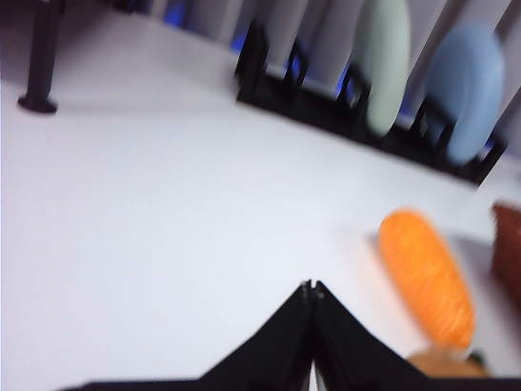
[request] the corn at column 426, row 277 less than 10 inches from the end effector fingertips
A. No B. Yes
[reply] B.
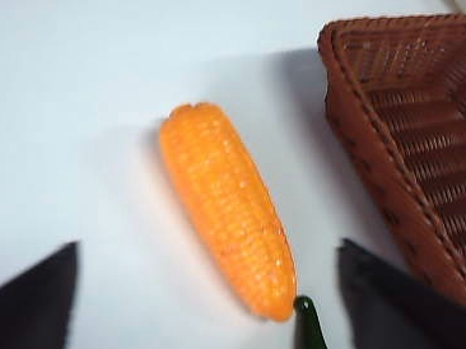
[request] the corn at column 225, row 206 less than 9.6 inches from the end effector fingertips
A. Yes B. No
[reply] A.
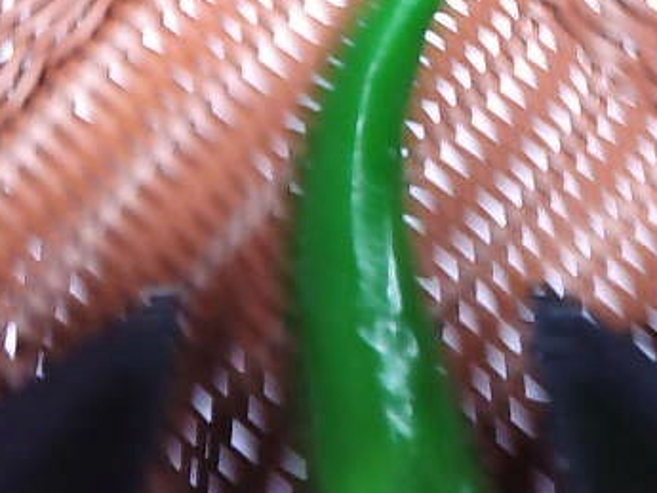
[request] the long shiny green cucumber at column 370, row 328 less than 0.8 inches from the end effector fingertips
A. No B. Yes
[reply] B.
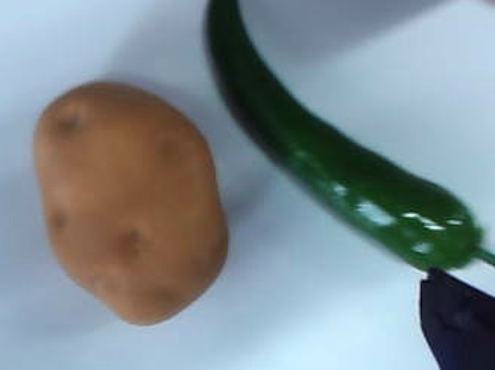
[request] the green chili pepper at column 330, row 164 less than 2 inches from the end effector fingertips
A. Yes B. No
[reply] B.
